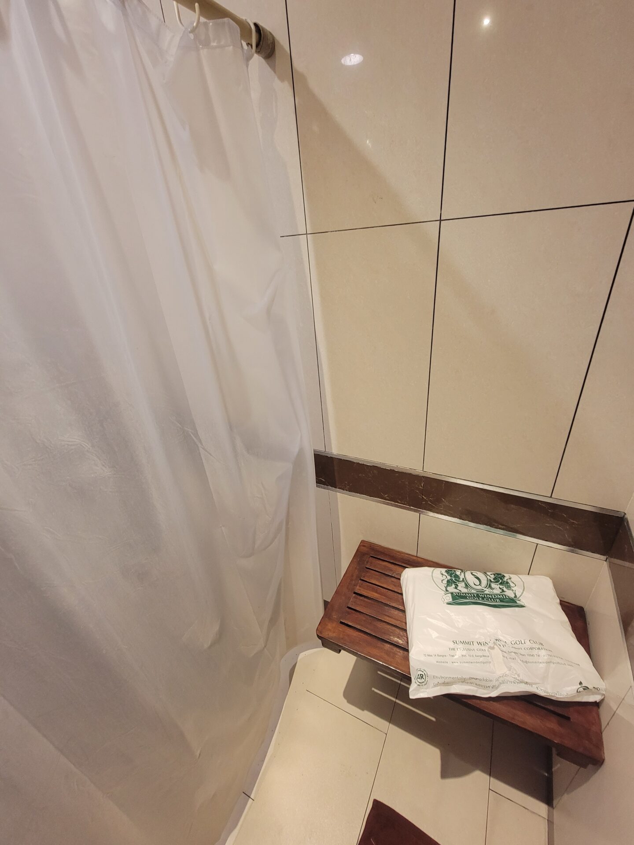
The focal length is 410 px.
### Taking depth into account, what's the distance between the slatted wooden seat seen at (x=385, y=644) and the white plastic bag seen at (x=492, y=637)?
162 millimeters.

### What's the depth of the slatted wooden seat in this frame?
652 millimeters.

